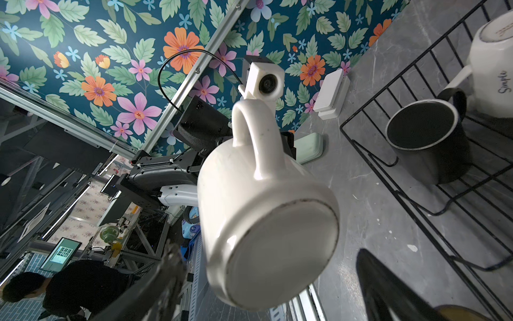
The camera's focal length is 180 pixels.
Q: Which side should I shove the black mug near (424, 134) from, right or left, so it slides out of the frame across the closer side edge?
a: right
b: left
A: b: left
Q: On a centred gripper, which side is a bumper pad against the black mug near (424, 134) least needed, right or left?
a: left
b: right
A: a: left
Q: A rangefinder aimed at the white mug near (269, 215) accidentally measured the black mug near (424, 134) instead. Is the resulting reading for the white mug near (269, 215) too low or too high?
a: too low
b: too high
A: b: too high
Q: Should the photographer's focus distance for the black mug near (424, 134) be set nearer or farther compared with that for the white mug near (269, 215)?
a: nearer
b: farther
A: b: farther
